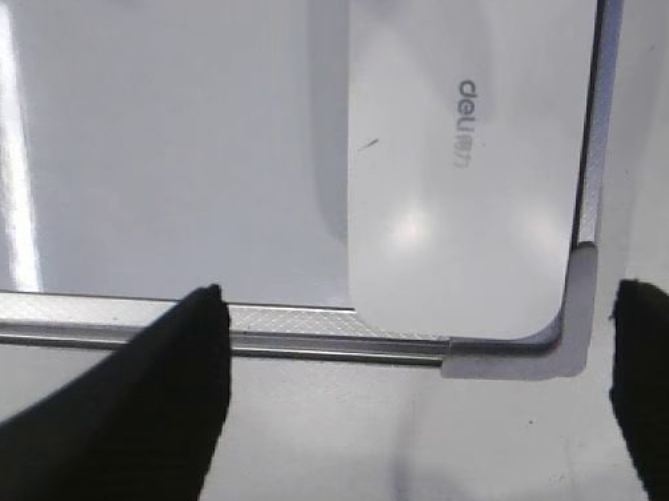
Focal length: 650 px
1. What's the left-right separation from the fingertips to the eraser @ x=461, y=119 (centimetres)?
1.4 centimetres to the right
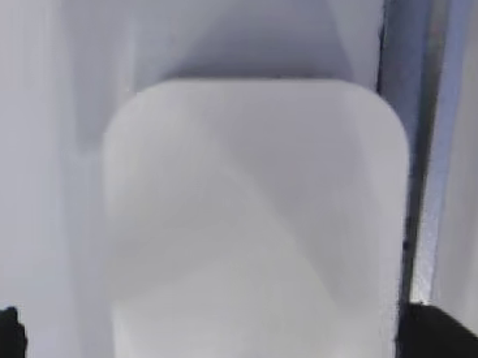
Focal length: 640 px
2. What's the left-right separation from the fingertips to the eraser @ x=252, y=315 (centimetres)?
1.1 centimetres to the right
